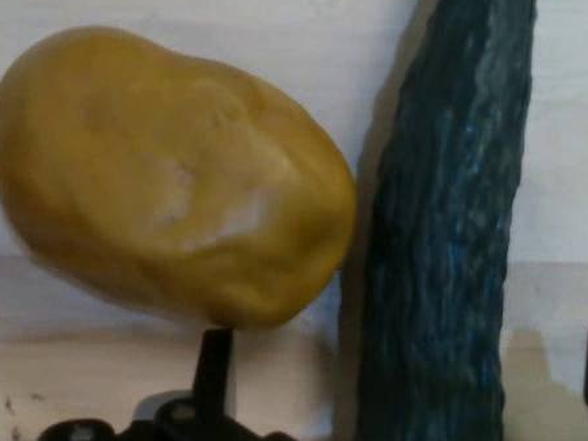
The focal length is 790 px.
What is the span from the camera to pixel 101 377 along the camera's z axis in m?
0.212

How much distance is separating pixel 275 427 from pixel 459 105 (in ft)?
0.319

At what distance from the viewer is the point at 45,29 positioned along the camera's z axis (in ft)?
0.760

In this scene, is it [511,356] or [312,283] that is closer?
[312,283]

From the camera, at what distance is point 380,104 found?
0.235m

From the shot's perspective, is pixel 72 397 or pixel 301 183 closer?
pixel 301 183

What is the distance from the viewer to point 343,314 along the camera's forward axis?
221 millimetres

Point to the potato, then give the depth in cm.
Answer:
(166, 174), 16.7 cm

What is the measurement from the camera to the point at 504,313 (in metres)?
0.225

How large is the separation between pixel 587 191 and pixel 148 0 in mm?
140

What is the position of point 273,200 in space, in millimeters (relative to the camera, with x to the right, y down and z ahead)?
(-5, -4, 171)

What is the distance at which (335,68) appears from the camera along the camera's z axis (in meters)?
0.237

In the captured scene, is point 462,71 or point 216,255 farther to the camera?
point 462,71

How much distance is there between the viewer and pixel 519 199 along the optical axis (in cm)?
23.2

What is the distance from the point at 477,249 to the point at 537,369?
0.163 feet

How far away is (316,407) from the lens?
0.216 meters

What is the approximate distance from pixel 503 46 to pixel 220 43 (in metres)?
0.081

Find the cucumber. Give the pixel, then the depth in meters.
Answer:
(447, 228), 0.193 meters

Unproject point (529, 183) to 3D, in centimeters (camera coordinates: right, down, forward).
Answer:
(6.8, -1.1, 23.4)
